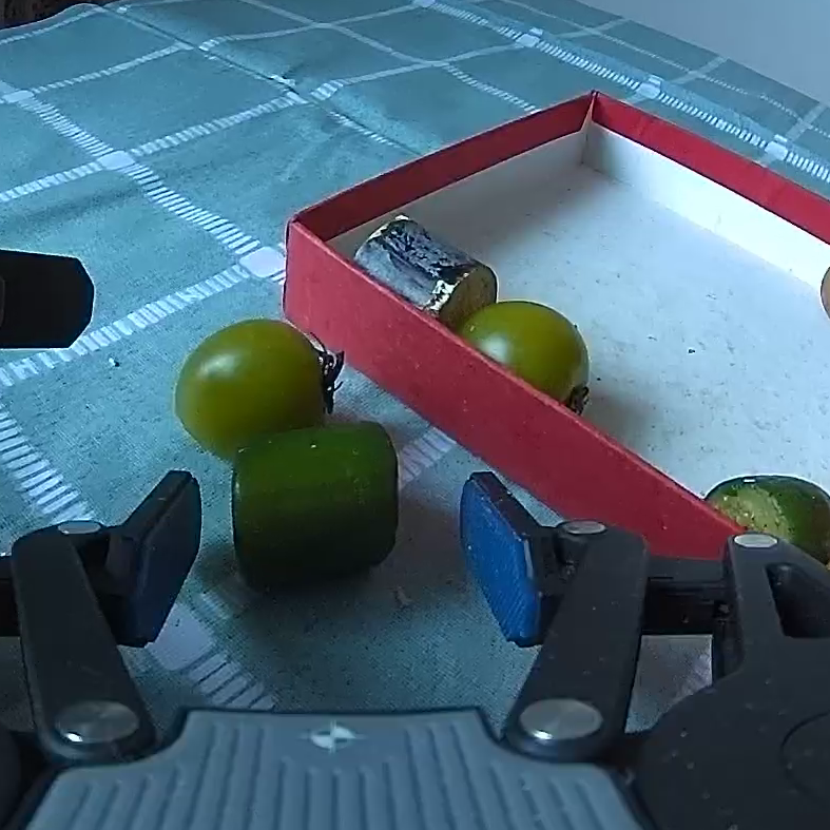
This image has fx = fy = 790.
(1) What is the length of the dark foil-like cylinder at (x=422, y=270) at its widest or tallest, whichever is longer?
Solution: 3.5 centimetres
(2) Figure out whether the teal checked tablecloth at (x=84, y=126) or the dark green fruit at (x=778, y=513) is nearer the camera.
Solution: The dark green fruit
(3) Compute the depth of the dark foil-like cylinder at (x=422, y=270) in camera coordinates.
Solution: 19.8 centimetres
